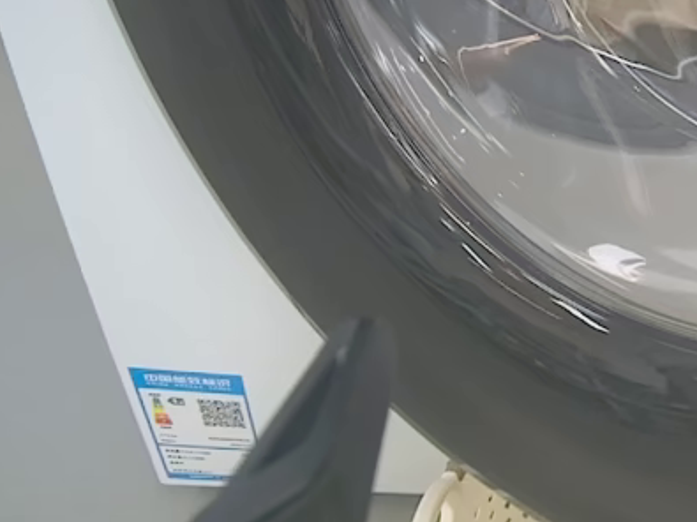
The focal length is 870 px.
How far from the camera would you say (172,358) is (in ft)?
1.767

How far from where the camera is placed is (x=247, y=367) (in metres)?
0.531

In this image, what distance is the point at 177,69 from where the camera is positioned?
36.3cm

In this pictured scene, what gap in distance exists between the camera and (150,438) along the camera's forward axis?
597mm
